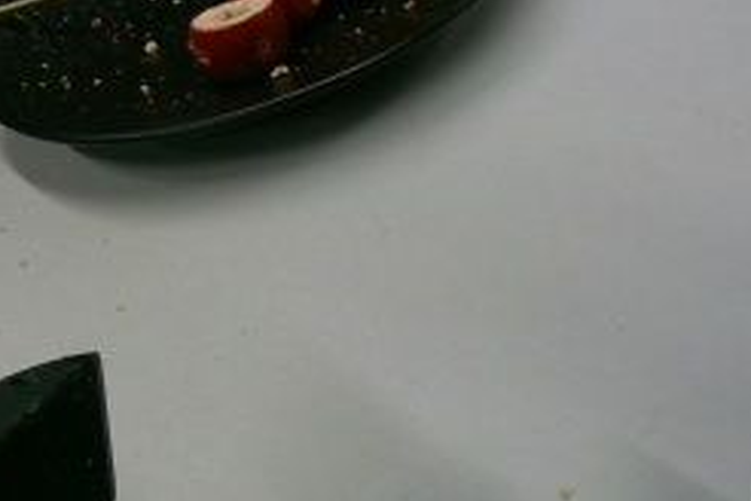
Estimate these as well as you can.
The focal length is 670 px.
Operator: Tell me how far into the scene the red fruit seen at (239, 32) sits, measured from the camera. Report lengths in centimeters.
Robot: ~19.5 centimeters
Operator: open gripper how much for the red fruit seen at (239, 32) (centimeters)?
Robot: ~3.0 centimeters
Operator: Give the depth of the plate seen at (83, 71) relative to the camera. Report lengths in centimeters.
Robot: ~22.8 centimeters
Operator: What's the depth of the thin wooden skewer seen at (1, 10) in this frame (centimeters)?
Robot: ~25.5 centimeters
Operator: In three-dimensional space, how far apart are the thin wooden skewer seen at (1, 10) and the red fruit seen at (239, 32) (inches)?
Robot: ~4.9 inches
